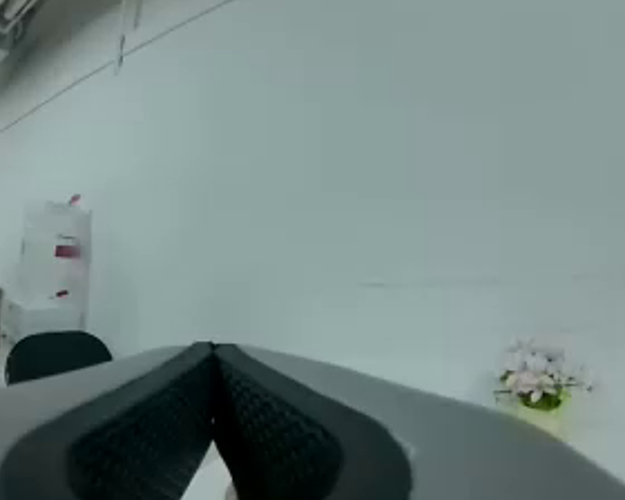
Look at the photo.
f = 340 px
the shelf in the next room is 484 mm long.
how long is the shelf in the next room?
the shelf is 484 mm long.

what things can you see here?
gripper, potted flowers, wall, dark chair back, white boxes

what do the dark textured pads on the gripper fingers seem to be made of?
black rubber or plastic

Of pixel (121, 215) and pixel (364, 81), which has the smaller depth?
pixel (364, 81)

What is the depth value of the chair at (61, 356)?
93.5 centimeters

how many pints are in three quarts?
six pints

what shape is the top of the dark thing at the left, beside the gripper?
it's rounded, like a smooth curve.

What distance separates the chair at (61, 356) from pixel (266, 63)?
122.8 centimeters

